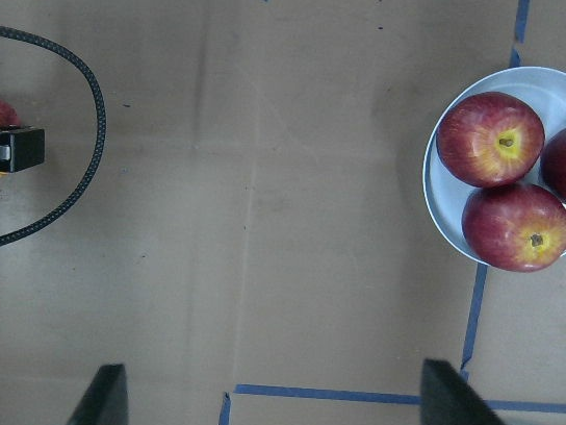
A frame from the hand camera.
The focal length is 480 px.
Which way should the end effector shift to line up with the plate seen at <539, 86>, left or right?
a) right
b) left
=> a) right
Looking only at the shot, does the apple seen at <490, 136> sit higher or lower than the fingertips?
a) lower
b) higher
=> b) higher
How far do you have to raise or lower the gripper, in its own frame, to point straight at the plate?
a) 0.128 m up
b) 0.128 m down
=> a) 0.128 m up
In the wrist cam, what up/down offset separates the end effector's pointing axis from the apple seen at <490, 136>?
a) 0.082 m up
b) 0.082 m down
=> a) 0.082 m up
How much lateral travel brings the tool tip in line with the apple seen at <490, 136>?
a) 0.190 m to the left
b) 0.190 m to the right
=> b) 0.190 m to the right
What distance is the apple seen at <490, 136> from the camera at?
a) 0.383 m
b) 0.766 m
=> a) 0.383 m
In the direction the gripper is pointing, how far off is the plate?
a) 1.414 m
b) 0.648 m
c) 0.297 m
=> c) 0.297 m
